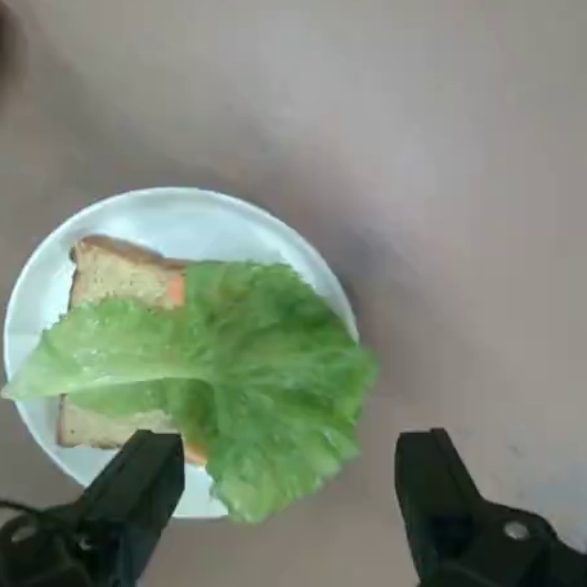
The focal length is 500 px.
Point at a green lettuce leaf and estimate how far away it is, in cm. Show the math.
Pixel: (232, 370)
Opposite edges: (89, 301), (355, 442)
Size in the image = √((355 - 89)² + (442 - 301)²) = 301 px
Physical size ≈ 14.8 cm
Depth = focal length · physical size / size in the image = 500 · 14.8 / 301 = 24.6 cm
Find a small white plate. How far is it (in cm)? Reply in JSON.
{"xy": [167, 206], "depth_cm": 24.7}
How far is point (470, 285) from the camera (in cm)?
27.4
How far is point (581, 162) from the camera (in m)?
0.260
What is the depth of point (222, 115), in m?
0.251
